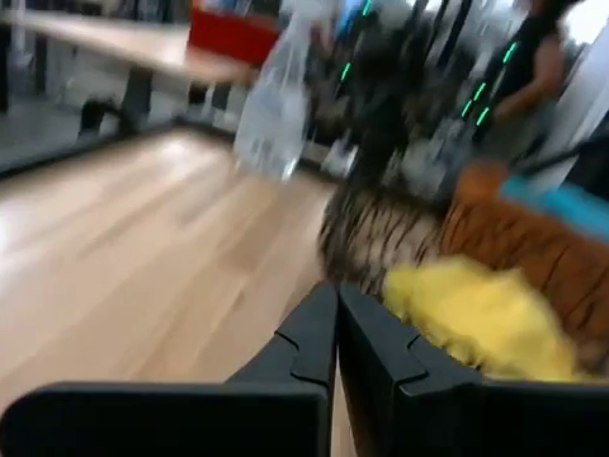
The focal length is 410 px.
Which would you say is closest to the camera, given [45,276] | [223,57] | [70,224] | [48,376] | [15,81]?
[48,376]

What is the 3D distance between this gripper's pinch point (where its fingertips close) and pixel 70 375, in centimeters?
22.3

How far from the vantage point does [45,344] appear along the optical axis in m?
0.267

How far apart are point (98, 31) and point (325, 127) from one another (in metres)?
1.464

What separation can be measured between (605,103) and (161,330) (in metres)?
4.272

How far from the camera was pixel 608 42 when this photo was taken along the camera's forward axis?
3356 mm

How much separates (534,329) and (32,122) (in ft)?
10.664

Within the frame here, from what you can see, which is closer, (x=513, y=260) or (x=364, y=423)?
(x=364, y=423)

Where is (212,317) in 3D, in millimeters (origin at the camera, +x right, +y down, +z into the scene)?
(-75, 73, 336)

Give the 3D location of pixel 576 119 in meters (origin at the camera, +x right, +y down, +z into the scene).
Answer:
(2.376, -0.947, 3.572)

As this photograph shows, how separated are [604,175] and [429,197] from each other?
0.274m

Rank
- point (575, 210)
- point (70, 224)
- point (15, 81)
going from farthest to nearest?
point (15, 81) > point (575, 210) > point (70, 224)

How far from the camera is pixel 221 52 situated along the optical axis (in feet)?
6.372

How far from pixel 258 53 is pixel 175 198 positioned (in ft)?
5.280

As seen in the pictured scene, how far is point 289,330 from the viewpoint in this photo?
0.248 feet

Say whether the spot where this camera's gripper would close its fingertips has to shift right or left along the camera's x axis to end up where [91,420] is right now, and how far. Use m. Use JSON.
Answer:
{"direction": "left", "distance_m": 0.028}

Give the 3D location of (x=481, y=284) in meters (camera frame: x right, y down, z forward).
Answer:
(0.162, 0.052, 0.376)

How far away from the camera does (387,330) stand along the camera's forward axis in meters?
0.076

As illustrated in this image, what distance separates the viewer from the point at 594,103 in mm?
3500

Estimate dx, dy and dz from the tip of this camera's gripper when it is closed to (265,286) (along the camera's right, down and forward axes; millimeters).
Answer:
(-47, 36, 288)

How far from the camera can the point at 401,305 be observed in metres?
0.348

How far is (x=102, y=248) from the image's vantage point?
1.229ft

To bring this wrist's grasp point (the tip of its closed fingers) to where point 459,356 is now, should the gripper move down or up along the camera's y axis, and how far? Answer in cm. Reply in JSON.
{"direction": "down", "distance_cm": 7.7}

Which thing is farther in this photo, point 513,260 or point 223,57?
point 223,57

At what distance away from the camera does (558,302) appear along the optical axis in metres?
0.483

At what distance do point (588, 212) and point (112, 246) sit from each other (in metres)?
0.534

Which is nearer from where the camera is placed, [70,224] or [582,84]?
[70,224]
